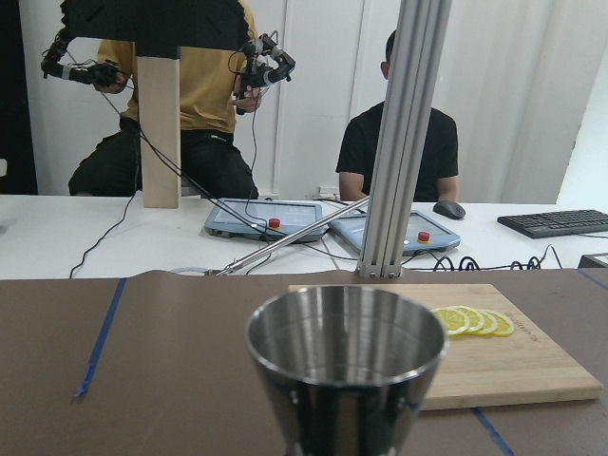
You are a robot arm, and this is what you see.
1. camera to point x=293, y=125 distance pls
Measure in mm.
2540
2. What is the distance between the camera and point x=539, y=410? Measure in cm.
47.1
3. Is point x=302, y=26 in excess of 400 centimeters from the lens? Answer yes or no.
no
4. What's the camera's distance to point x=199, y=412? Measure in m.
0.430
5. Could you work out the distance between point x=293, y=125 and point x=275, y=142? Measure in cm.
14.2
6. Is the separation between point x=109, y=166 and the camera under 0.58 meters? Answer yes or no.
no
